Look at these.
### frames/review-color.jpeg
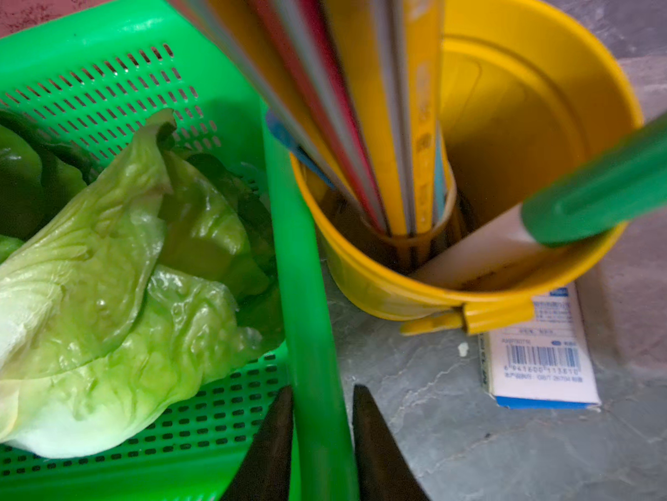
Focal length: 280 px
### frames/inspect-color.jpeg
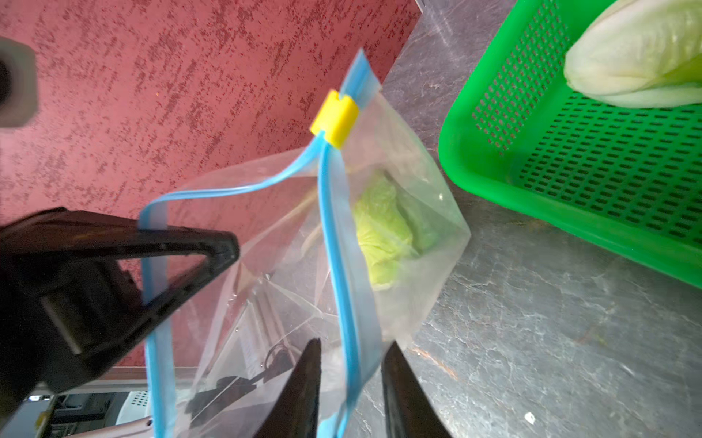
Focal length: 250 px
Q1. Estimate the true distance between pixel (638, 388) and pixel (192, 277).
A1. 304mm

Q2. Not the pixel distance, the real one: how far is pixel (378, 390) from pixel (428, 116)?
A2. 384mm

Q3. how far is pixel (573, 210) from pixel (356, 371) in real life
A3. 171mm

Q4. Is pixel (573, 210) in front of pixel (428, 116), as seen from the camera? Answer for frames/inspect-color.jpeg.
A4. Yep

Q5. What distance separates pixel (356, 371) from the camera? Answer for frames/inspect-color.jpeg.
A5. 86mm

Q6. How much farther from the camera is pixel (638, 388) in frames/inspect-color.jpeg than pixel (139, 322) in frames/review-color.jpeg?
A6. 59mm

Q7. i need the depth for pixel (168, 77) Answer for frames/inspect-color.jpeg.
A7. 399mm

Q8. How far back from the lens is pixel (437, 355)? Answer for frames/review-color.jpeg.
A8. 172mm

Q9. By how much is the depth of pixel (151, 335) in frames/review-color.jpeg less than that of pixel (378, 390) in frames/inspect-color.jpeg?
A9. 191mm

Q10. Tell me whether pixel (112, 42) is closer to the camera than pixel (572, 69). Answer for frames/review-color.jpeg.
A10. Nope

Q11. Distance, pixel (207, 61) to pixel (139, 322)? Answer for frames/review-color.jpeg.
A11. 125mm

